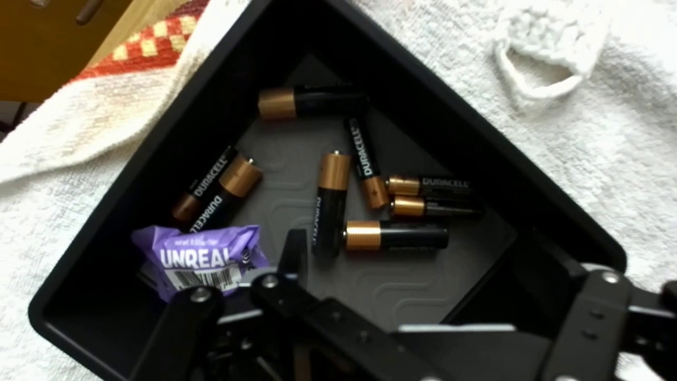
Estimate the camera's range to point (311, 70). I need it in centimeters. ~17.8 centimeters
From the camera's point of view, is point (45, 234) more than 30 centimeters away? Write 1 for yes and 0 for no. 0
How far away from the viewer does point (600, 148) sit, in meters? ~0.188 meters
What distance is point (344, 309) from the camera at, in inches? ~3.7 inches
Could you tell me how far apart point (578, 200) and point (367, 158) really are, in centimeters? ~10.8 centimeters
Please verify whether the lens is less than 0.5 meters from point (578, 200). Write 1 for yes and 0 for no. 1
